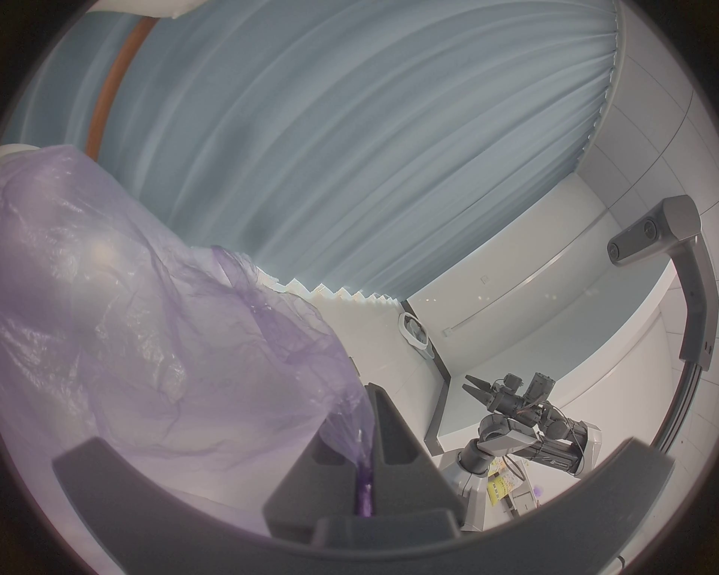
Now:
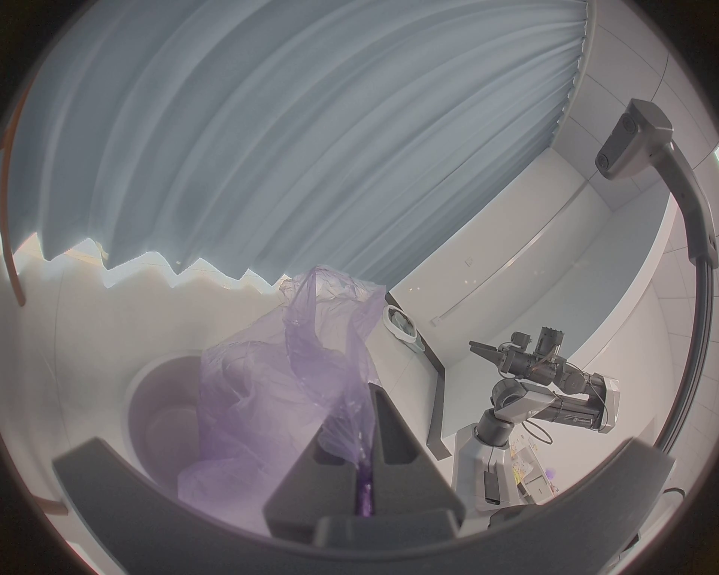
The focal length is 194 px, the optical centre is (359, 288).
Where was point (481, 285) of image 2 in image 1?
[494, 303]
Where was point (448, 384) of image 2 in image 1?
[451, 392]
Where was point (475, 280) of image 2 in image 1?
[488, 298]
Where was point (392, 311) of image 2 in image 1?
[408, 318]
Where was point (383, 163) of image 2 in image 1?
[412, 202]
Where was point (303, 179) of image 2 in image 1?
[348, 216]
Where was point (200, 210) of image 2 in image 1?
[268, 238]
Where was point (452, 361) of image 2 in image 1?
[458, 370]
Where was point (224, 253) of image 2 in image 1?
[278, 265]
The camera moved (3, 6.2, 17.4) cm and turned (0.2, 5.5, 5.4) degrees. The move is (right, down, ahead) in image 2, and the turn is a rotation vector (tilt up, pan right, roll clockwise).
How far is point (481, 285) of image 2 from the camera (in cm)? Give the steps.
In image 1: (494, 303)
Lens distortion: too large to triangulate
Estimated depth ~ 169.7 cm
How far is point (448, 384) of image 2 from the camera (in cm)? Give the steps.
In image 1: (451, 392)
Lens distortion: too large to triangulate
Estimated depth ~ 143.4 cm
